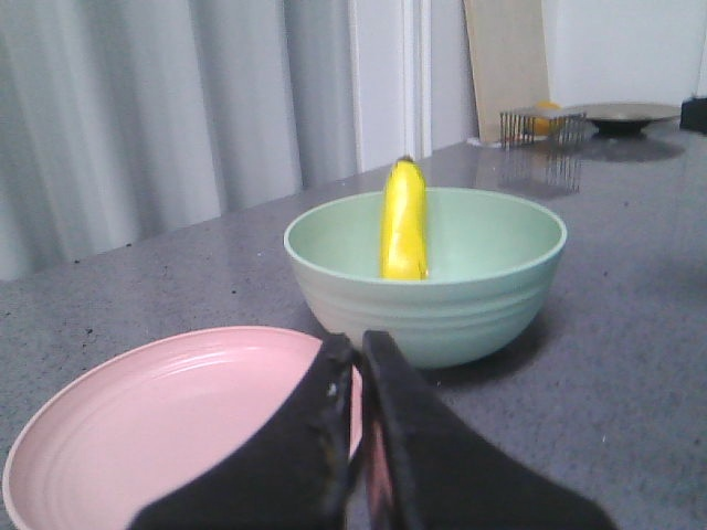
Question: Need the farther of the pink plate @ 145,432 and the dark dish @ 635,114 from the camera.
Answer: The dark dish

